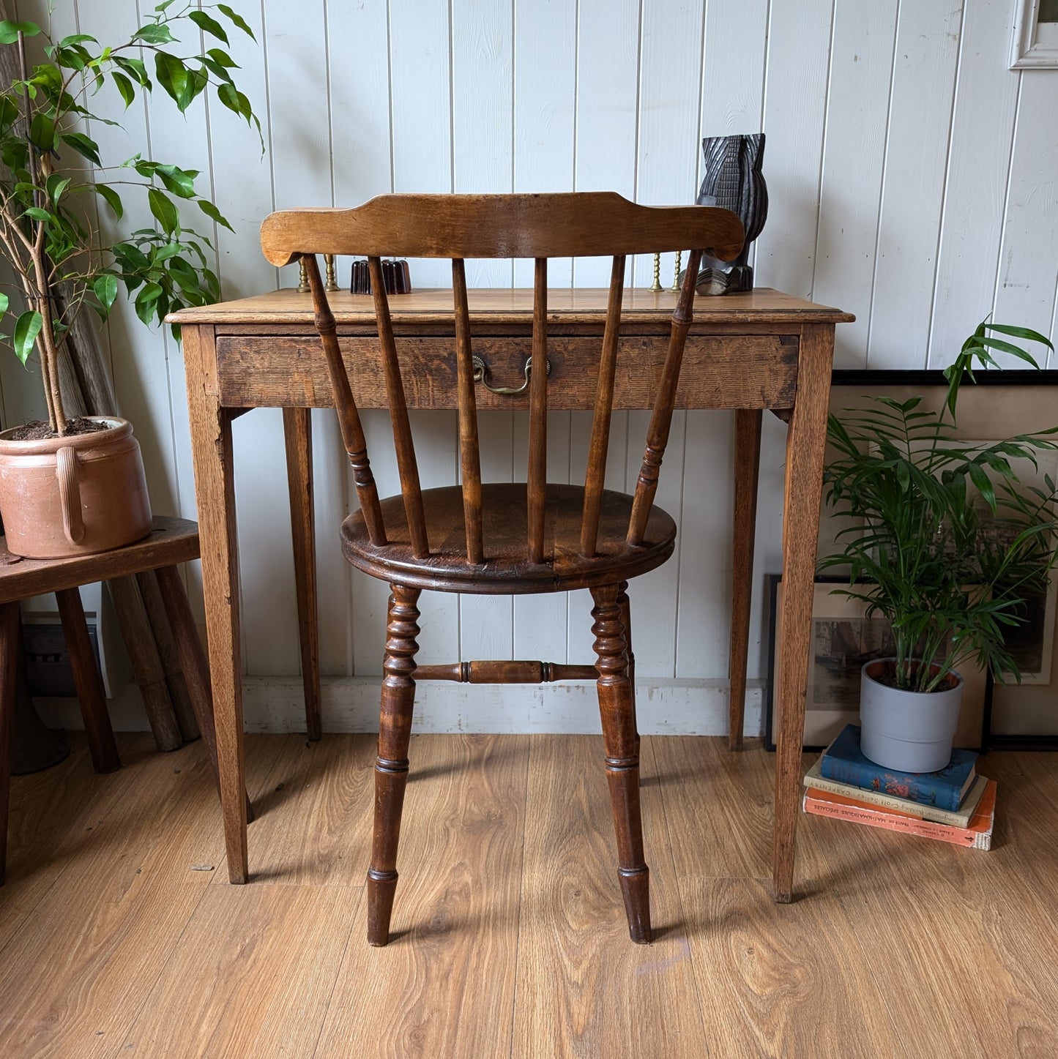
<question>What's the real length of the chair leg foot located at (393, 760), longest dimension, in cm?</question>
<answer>37</answer>
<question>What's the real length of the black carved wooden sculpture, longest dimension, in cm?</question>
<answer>19</answer>
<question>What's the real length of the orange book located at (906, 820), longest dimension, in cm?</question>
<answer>23</answer>
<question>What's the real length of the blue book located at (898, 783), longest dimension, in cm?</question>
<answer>19</answer>
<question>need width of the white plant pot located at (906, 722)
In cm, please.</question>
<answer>13</answer>
